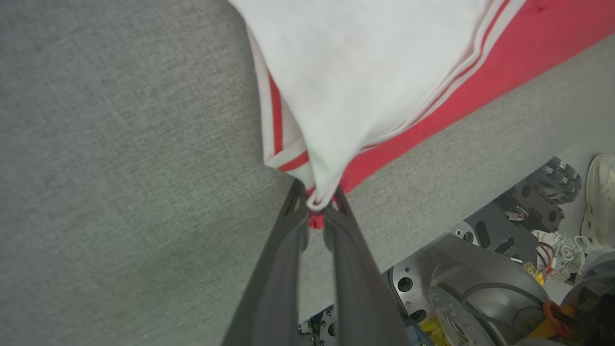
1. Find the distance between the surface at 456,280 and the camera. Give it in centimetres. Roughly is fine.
Looks like 30 centimetres.
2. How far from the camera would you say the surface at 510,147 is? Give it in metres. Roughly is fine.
It's roughly 0.15 metres from the lens.
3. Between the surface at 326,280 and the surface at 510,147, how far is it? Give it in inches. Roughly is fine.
Roughly 6 inches.
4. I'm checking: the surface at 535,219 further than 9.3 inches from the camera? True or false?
True.
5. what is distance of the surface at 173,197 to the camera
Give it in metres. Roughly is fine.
Estimated at 0.10 metres.
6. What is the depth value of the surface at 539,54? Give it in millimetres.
127 millimetres from the camera.
